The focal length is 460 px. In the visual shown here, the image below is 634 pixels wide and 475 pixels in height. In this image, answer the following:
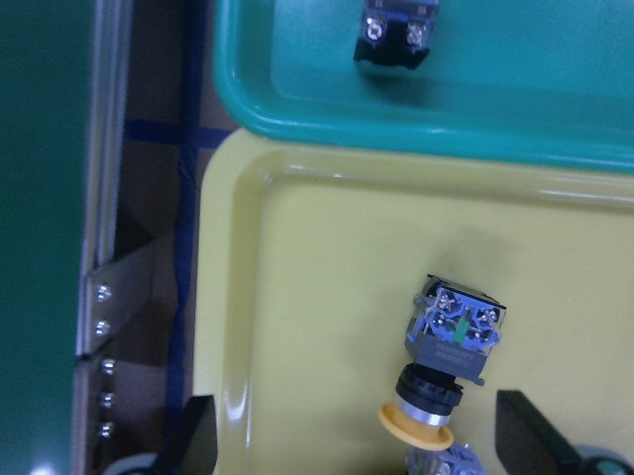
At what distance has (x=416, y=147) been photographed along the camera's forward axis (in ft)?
0.647

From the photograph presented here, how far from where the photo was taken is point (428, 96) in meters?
0.217

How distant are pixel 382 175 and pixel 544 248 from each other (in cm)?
9.1

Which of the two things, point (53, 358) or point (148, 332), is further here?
point (148, 332)

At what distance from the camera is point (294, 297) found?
24.1 cm

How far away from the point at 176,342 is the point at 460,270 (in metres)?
0.155

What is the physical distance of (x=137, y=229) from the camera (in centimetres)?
23.4

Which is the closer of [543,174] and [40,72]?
[40,72]

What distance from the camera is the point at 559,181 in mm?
210

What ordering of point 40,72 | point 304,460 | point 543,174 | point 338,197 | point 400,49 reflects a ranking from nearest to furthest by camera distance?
1. point 40,72
2. point 400,49
3. point 543,174
4. point 338,197
5. point 304,460

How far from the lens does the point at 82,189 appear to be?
0.163 metres

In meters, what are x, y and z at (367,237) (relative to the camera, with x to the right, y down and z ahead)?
(0.024, 0.000, 0.235)

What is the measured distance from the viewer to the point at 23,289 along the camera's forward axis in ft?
0.558

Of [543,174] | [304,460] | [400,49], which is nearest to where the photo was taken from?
[400,49]

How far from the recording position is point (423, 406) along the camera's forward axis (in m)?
0.217

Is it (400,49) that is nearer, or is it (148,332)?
(400,49)

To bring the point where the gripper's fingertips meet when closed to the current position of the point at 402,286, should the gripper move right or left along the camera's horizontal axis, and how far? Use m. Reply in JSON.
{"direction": "right", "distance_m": 0.032}

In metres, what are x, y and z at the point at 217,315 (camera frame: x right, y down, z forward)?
(-0.047, 0.036, 0.215)

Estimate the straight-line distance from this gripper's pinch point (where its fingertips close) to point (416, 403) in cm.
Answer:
7.1

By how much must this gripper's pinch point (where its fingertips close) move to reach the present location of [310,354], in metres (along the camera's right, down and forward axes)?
(-0.016, 0.005, 0.087)

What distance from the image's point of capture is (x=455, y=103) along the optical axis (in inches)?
8.54

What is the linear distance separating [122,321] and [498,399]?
0.158 meters

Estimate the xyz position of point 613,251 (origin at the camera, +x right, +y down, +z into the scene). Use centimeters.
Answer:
(14.9, 0.7, 23.1)

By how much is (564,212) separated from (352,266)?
0.357 ft

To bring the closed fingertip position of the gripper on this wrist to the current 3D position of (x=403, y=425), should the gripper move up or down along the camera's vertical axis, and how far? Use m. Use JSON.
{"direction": "down", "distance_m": 0.033}

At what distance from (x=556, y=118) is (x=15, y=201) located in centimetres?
23.0

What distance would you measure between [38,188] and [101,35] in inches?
2.29
